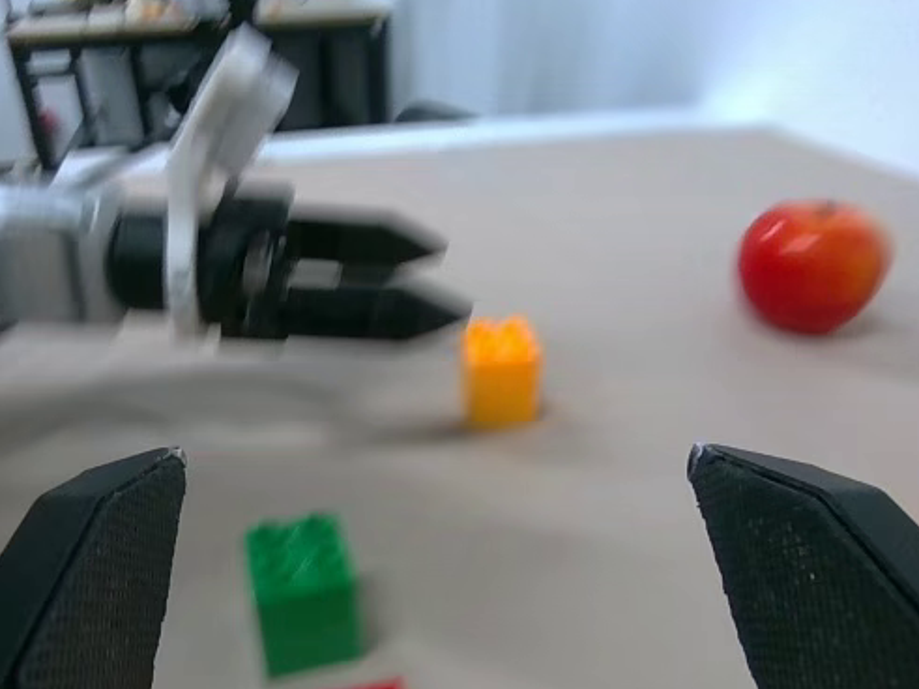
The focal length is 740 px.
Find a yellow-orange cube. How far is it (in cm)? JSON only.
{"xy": [500, 352], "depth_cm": 32.6}
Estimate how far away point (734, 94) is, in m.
0.868
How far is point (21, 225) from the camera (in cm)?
29.9
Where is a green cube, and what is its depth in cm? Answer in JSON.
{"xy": [300, 570], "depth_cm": 22.2}
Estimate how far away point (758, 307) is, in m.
0.413
